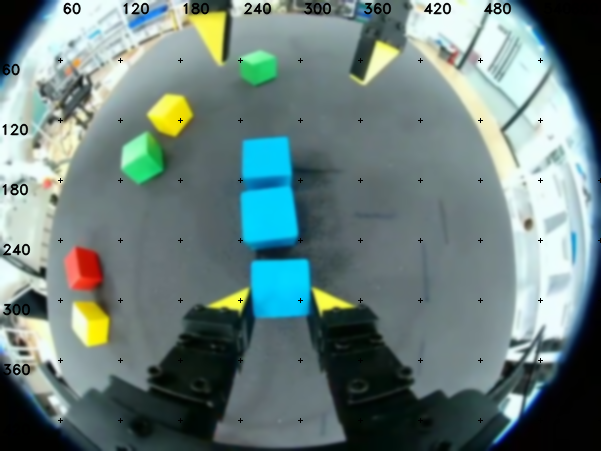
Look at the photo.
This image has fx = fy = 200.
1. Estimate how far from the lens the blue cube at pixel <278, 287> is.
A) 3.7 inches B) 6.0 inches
A
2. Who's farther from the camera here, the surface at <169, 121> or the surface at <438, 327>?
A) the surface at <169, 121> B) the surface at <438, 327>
A
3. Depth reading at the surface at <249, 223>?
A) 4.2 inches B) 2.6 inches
A
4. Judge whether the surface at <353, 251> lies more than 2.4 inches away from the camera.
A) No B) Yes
B
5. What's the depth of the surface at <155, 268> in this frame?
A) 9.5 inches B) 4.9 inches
B
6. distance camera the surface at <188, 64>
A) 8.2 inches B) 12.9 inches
A
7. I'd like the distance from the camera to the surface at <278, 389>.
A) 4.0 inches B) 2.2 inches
A
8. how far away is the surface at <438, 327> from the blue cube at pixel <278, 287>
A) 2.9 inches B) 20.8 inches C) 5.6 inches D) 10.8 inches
C
